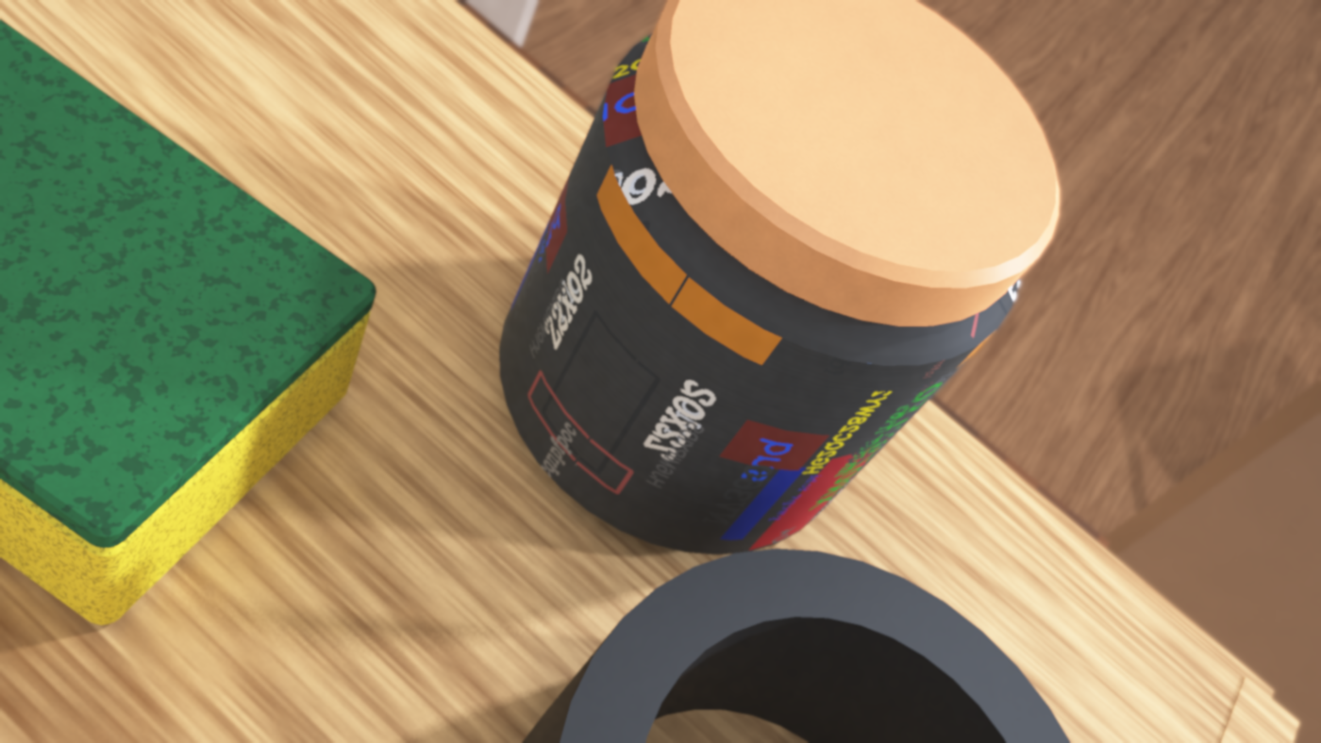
distance camera to the jar at pixel (770, 262)	20.5cm.
depth excess of point (310, 66) over point (500, 485)	5.1cm.
point (1060, 559) camera range	31.7cm.
est. distance the jar at pixel (770, 262) to point (54, 718)	14.5cm.
point (1246, 218) depth value	296.3cm.
lens-to-point (678, 742) distance	25.1cm.
